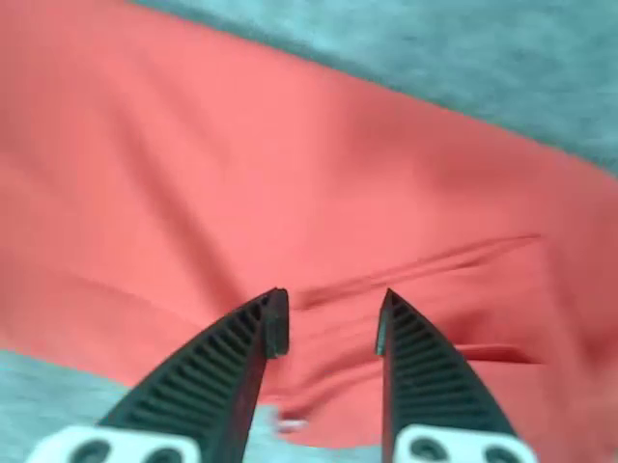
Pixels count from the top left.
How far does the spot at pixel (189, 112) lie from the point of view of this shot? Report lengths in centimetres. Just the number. 16.0
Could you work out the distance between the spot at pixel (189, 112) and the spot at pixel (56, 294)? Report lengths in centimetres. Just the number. 10.0
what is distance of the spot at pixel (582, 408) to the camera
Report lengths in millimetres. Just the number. 168
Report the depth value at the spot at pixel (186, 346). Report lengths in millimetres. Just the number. 105
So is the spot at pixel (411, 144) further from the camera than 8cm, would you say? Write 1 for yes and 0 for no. 1
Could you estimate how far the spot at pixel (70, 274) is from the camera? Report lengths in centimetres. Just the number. 18.3
